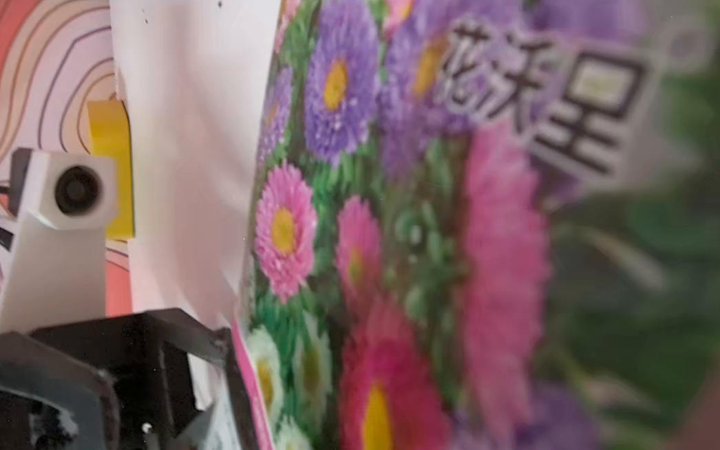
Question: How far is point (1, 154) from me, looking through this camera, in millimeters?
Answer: Approximately 581 mm.

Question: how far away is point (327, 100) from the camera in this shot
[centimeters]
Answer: Depth: 9.5 cm.

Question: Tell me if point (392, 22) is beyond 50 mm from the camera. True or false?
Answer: True

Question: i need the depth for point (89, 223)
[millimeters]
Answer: Its depth is about 204 mm.

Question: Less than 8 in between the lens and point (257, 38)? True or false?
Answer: True

